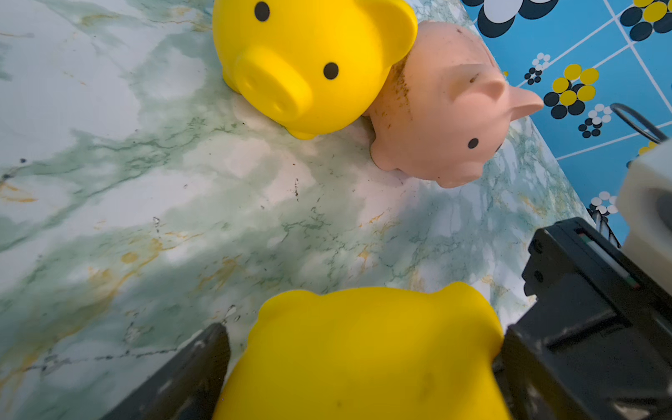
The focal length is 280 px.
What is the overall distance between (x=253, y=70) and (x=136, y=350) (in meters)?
0.118

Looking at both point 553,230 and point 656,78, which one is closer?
point 553,230

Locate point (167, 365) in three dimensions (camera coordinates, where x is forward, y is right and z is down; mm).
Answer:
(82, -44, 38)

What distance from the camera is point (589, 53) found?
46.1cm

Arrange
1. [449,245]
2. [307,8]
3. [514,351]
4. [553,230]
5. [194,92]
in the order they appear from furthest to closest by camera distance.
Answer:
[449,245] → [194,92] → [553,230] → [307,8] → [514,351]

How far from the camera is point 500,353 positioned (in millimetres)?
97

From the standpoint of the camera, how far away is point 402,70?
0.182 meters

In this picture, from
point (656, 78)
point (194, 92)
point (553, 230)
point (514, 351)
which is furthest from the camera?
point (656, 78)

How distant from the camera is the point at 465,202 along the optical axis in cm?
28.7

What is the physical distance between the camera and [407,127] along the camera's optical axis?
185 millimetres

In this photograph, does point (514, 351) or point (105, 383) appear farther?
point (105, 383)

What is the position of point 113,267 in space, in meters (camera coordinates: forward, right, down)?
(0.126, -0.090, 0.021)

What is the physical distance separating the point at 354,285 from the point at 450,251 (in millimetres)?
110

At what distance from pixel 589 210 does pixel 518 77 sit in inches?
11.96

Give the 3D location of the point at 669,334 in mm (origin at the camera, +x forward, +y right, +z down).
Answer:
(99, 125, 44)

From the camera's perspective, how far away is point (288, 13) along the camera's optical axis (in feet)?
0.381

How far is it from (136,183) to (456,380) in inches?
5.89

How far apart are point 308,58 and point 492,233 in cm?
26.8

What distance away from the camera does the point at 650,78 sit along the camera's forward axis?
1.371 ft

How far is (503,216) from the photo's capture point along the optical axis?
0.323 metres

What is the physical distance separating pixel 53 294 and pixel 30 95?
8.0 centimetres

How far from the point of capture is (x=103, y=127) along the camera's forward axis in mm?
138

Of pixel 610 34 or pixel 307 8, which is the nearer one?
pixel 307 8
